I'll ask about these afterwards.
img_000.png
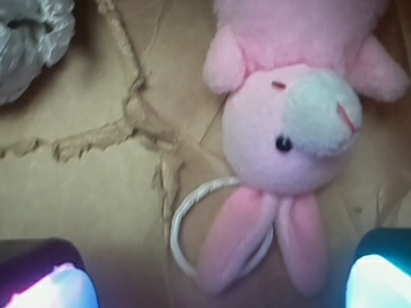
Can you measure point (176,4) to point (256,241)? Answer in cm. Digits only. 7.5
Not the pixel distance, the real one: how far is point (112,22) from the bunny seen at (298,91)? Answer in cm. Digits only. 5.7
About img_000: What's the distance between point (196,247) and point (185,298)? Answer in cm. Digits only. 1.4
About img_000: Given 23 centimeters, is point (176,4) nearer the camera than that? yes
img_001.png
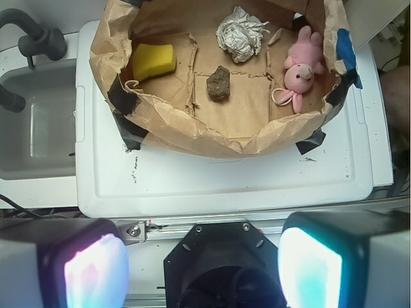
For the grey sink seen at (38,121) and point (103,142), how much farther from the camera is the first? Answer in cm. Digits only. 7.8
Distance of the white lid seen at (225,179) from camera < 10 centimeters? no
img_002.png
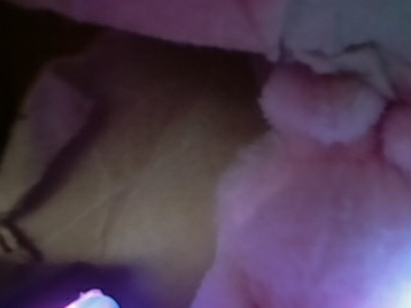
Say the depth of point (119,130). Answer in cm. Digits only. 7.1
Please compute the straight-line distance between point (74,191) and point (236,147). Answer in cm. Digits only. 3.0
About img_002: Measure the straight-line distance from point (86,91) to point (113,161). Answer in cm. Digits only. 1.3
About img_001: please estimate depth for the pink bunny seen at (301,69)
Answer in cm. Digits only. 25.5
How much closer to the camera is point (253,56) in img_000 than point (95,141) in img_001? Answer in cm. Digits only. 20.3
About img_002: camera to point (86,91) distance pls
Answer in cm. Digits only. 6.6
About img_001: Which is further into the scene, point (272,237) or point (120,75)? point (272,237)
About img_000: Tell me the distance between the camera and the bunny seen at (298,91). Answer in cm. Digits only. 8.3
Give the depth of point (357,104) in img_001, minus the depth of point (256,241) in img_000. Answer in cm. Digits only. 19.2
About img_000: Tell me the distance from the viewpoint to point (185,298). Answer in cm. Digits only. 9.9
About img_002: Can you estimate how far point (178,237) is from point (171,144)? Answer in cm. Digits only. 1.7
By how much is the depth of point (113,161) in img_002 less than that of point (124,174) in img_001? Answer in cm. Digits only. 21.9
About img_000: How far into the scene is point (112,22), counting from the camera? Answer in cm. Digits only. 10.0
